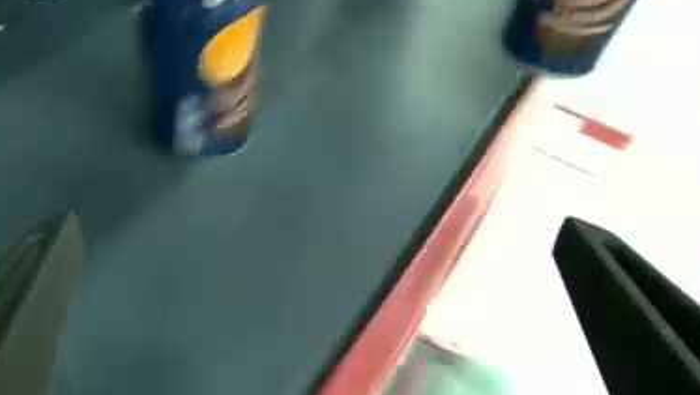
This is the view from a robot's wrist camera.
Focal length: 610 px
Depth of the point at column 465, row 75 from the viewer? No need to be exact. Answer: 46 cm
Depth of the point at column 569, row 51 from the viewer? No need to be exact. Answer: 43 cm
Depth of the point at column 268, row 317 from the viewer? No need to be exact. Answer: 31 cm
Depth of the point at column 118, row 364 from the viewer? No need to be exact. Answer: 28 cm
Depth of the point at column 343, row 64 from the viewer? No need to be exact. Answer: 45 cm
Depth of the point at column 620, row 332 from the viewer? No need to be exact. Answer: 11 cm
